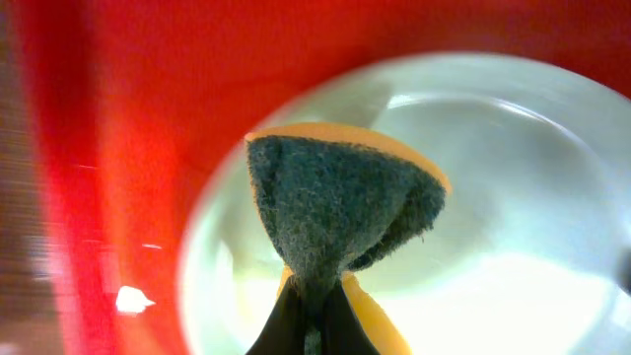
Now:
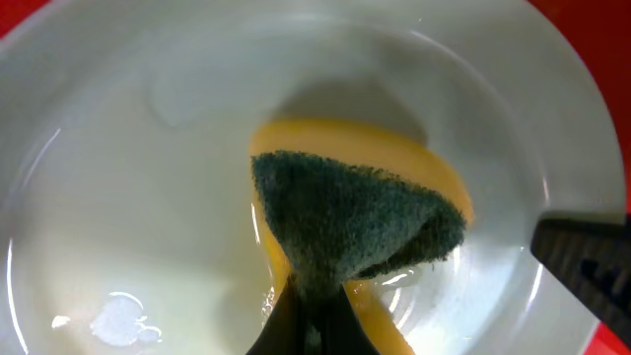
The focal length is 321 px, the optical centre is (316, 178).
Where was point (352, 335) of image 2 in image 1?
on the gripper
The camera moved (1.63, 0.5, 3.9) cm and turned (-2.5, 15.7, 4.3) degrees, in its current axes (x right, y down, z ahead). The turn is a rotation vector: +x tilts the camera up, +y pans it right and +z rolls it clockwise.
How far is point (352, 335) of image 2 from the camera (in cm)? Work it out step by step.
Same point in image 1: it moves with the camera, so can't triangulate
Depth by eye ≈ 6.0 cm
